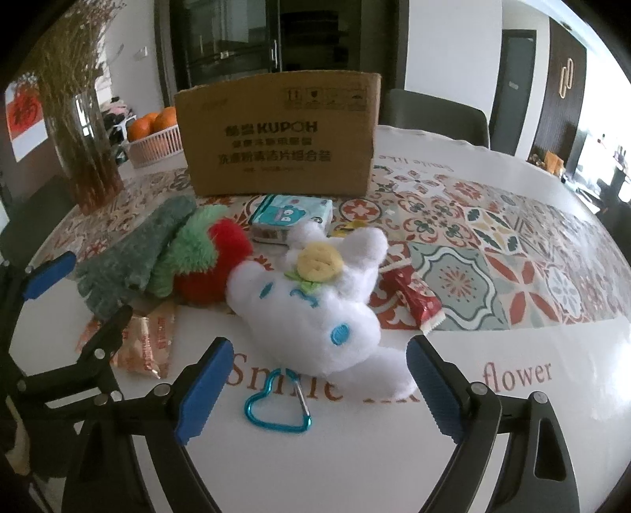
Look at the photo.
<question>At which pixel can you see the blue heart carabiner, and how far away, in mm?</question>
<answer>275,407, 135 millimetres</answer>
<question>Guess how far the white plush bunny at 315,304 is from the lens. [mm] Roughly is fine.</question>
<answer>About 124 millimetres.</answer>
<question>Estimate the real-world distance between the teal tissue pack at 291,216 and point 281,328. [mm] Roughly is fine.</question>
<answer>About 122 millimetres.</answer>
<question>How far is point 290,422 away from the red wrapper at 410,300? [mm] Roughly is fine.</question>
<answer>About 120 millimetres.</answer>
